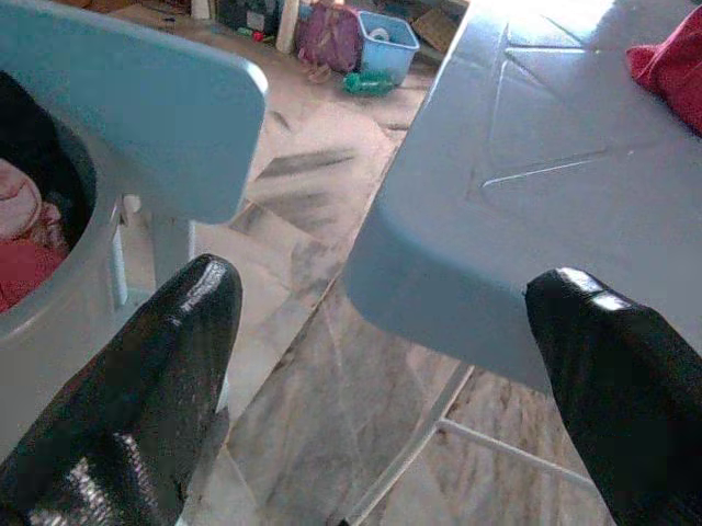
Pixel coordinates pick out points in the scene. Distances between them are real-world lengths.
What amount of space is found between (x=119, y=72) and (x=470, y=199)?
384mm

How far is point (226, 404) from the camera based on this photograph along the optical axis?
854 millimetres

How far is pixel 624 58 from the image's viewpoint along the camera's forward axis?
0.999ft

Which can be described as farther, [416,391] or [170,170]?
[416,391]

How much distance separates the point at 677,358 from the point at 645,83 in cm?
30.0

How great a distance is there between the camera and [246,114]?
425 millimetres

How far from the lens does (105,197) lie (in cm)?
32.9

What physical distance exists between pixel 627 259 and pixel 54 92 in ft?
1.540

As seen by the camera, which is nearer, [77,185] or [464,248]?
[464,248]

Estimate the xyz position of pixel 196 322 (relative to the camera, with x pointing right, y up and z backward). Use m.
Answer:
(-0.027, -0.011, -0.075)

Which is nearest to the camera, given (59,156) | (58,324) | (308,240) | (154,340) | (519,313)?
(154,340)

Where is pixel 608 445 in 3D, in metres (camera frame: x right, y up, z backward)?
(0.044, -0.032, -0.076)

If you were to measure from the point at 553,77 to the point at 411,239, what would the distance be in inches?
6.74

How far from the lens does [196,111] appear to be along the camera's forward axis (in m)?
0.421

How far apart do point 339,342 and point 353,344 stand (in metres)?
0.033

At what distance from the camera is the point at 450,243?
0.129 metres

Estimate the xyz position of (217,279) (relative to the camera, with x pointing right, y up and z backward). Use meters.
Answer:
(-0.026, -0.004, -0.087)

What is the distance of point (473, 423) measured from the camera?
94.0 centimetres

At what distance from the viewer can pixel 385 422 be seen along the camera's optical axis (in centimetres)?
90.1

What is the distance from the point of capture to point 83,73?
0.396m

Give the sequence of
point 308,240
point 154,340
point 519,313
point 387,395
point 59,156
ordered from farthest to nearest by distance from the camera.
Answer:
point 308,240 → point 387,395 → point 59,156 → point 519,313 → point 154,340

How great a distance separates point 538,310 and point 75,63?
0.448 m

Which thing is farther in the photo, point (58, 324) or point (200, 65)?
point (200, 65)
